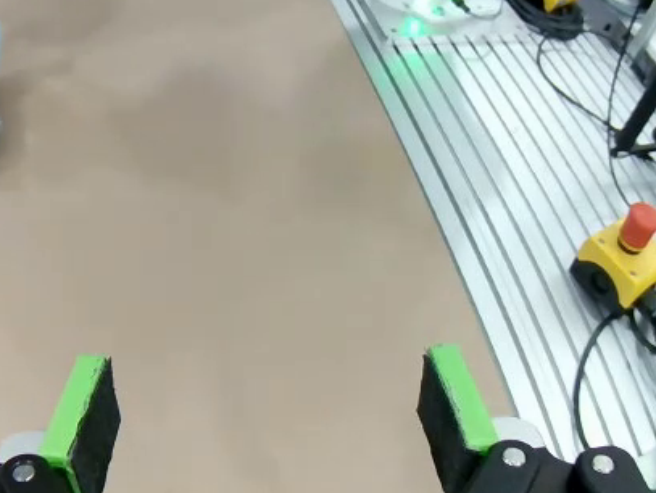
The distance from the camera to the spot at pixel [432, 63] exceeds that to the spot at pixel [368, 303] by 14.2 inches.
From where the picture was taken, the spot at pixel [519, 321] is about 21.8 inches away.
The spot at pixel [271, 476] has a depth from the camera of 12.3 inches.
